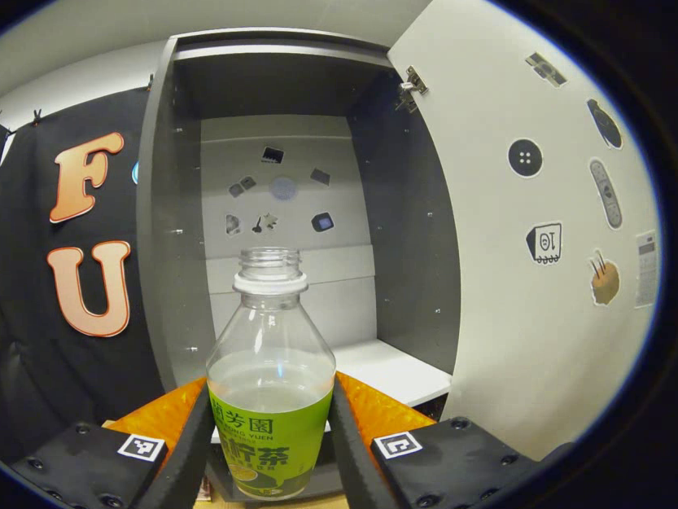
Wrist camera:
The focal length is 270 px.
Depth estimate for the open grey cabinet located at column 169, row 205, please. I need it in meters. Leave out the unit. 0.244
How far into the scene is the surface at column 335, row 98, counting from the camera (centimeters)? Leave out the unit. 51.3
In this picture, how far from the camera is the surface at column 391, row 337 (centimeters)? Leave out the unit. 52.0
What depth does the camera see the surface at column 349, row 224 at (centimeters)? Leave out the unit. 57.0
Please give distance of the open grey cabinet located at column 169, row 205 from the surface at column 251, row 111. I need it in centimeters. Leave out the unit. 41.2
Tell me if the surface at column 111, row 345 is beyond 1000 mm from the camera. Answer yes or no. no
